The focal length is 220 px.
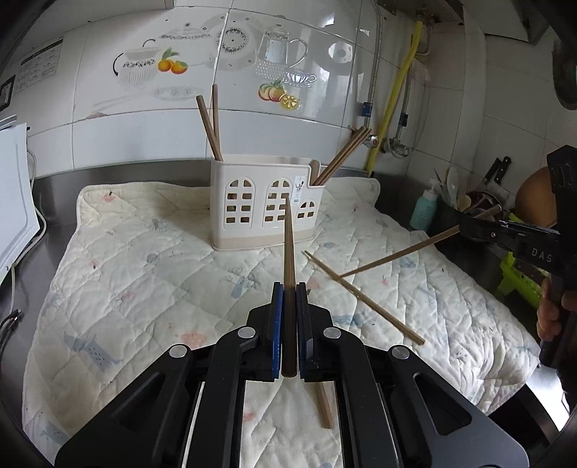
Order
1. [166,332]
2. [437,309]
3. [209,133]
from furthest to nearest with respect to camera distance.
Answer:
[437,309] > [209,133] > [166,332]

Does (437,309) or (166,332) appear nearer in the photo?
(166,332)

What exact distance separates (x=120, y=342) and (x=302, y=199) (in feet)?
1.100

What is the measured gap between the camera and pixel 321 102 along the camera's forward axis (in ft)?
1.558

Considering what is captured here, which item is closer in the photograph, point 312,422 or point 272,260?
point 312,422

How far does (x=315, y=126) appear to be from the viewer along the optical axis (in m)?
0.502

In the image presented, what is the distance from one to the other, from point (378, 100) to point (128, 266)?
0.706 meters

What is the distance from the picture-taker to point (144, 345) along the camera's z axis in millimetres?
168

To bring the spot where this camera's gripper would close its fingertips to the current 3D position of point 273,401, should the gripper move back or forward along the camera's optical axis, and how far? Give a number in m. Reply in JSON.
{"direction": "forward", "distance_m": 0.023}

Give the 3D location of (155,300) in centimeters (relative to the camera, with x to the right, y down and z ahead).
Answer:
(-16.5, 8.2, 22.5)

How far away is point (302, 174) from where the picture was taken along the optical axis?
343mm

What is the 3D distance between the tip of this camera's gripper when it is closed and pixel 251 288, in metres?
0.163

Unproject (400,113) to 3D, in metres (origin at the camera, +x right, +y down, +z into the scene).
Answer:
(0.326, -0.358, 0.535)

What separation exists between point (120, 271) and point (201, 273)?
0.126 metres

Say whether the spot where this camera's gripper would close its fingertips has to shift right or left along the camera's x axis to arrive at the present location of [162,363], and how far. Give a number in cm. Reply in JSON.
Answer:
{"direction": "left", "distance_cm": 4.4}

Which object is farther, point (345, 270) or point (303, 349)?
point (345, 270)

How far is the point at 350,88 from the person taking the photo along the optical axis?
18.84 inches

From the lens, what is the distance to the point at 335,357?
0.070 metres

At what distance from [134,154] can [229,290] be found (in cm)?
35.9

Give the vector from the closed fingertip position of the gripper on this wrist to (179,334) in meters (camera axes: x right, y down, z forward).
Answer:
(-0.116, 0.072, 0.063)

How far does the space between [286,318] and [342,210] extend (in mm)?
518

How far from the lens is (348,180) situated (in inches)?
22.71

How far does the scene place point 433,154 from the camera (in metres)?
0.594

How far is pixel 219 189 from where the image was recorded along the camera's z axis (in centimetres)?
30.1

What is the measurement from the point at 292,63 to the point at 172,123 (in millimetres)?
296

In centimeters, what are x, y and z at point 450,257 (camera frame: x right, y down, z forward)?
(41.1, 6.4, 46.1)

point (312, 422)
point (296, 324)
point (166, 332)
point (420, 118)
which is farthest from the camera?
point (420, 118)
